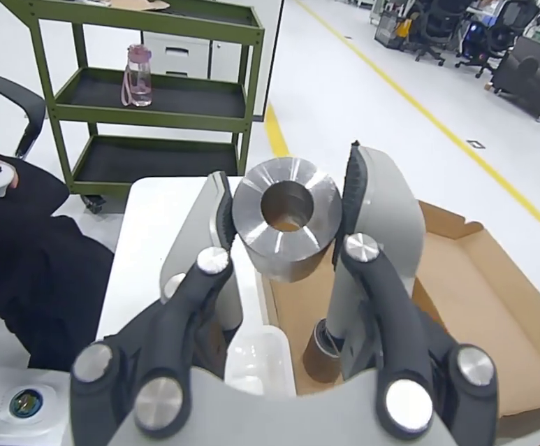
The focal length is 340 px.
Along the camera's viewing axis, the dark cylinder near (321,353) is 39.3 centimeters out.
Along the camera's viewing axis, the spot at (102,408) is 7.1 centimeters out.
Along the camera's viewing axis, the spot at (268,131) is 195.3 centimeters out.
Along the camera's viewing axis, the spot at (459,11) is 320.4 centimeters out.
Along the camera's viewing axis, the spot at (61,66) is 215.0 centimeters out.
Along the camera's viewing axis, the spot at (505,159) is 205.1 centimeters out.
